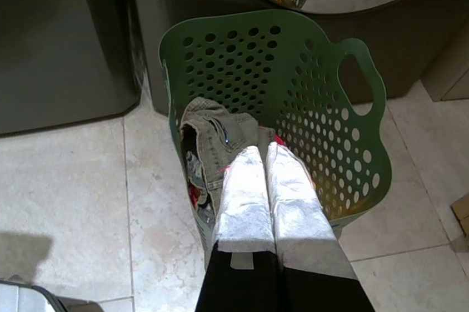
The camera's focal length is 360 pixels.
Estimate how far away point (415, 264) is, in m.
0.762
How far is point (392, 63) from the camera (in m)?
0.816
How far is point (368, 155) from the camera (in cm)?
54.7
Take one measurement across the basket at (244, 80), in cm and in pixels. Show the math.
True size ≈ 38.9 cm
Edge pixels: (162, 38), (387, 154)
Size in the image = √((387 − 162)² + (154 − 38)²) = 253 px
